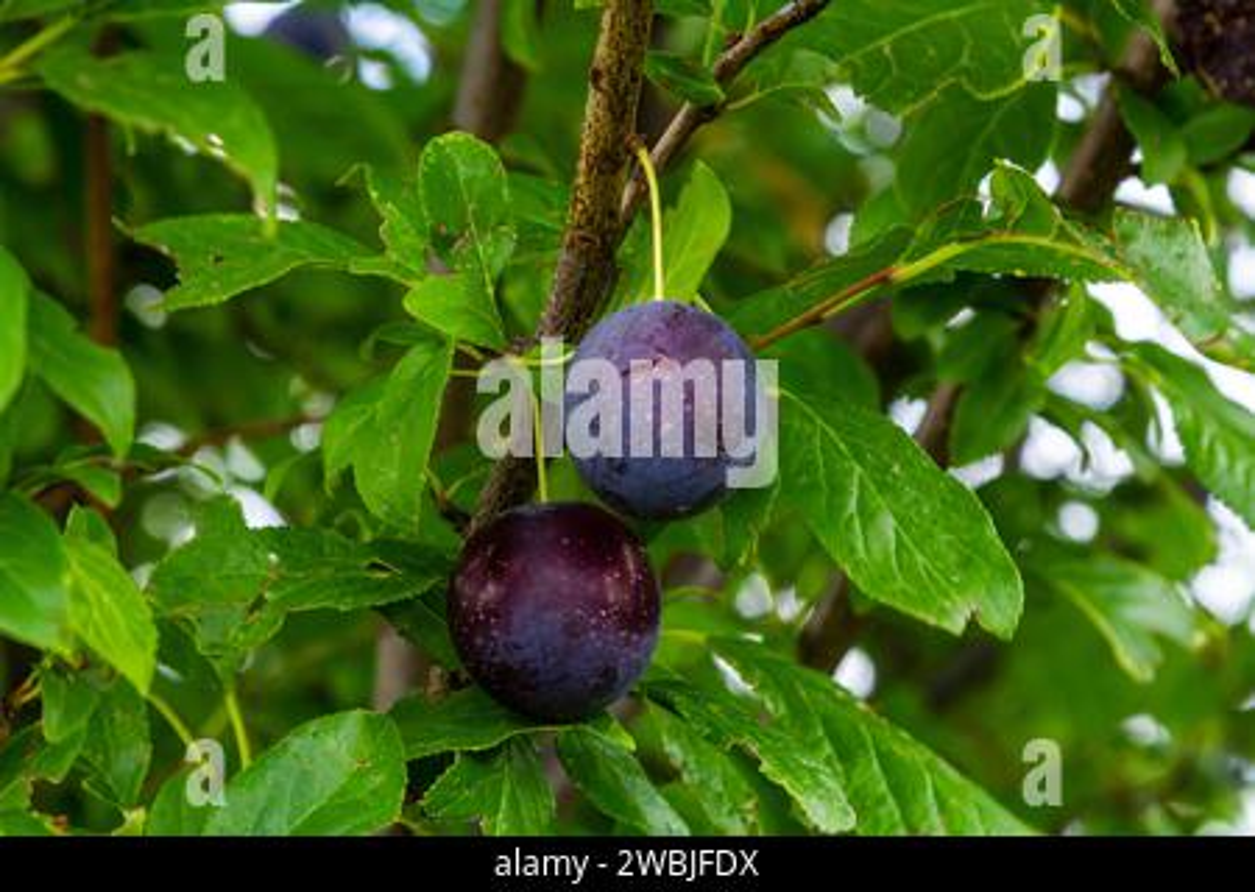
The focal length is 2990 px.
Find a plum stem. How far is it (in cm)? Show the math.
Pixel: (653, 221)
Opposite edges: (640, 143), (662, 299)
Size in the image = √((662 - 640)² + (299 - 143)²) = 158 px
Physical size ≈ 2.7 cm
Depth = focal length × physical size / size in the image = 2990 × 2.7 / 158 = 51.1 cm
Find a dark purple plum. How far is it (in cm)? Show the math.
Pixel: (667, 358)
Opposite edges: (659, 519), (670, 302)
Size in the image = √((670 - 659)² + (519 - 302)²) = 217 px
Physical size ≈ 3.7 cm
Depth = focal length × physical size / size in the image = 2990 × 3.7 / 217 = 51.0 cm
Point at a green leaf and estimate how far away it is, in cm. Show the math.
Pixel: (871, 754)
Opposite edges: (715, 642), (1024, 832)
Size in the image = √((1024 - 715)² + (832 - 642)²) = 363 px
Physical size ≈ 7.0 cm
Depth = focal length × physical size / size in the image = 2990 × 7.0 / 363 = 57.7 cm
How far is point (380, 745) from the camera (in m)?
0.513
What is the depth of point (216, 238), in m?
0.544
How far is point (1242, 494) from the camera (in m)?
0.627
